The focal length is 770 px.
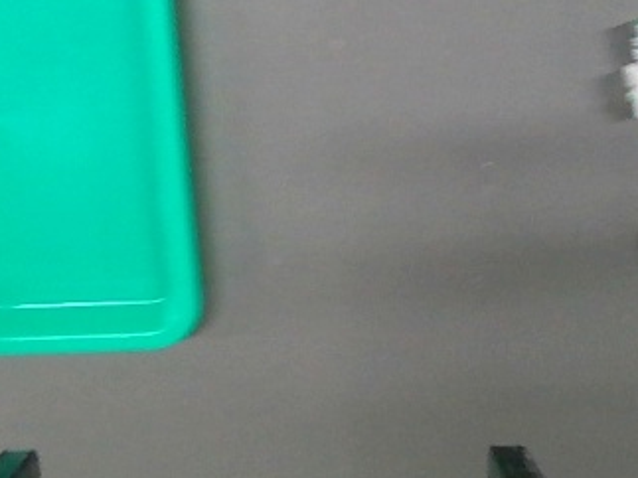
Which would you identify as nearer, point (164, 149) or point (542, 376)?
point (164, 149)

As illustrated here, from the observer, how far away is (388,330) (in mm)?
571

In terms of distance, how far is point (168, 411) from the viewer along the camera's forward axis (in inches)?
23.48

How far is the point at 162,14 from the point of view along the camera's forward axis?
46.1 cm

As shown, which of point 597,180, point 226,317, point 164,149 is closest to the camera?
point 164,149

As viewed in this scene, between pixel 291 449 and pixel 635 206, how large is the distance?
31.7 cm

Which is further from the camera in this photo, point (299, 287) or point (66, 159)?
point (299, 287)

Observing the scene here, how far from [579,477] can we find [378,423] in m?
0.171

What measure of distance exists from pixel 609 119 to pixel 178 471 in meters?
0.420

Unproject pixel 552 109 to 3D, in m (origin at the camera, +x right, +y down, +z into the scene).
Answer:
(0.157, -0.087, 0.513)

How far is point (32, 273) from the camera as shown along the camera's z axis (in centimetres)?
55.1

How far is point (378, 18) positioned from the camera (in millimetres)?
490

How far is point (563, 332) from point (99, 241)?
0.346 metres

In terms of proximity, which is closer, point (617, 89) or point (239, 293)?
point (617, 89)

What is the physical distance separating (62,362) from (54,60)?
0.227 meters

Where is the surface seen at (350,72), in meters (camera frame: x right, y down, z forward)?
(0.021, -0.111, 0.502)

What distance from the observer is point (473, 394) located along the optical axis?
592 mm

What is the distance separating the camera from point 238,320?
56.8cm

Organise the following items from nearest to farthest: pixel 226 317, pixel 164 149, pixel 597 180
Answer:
1. pixel 164 149
2. pixel 597 180
3. pixel 226 317

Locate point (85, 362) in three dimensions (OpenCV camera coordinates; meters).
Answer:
(-0.176, 0.093, 0.580)

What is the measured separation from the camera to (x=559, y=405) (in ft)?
1.955

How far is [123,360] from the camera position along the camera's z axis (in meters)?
0.579

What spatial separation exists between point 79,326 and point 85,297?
0.076 ft
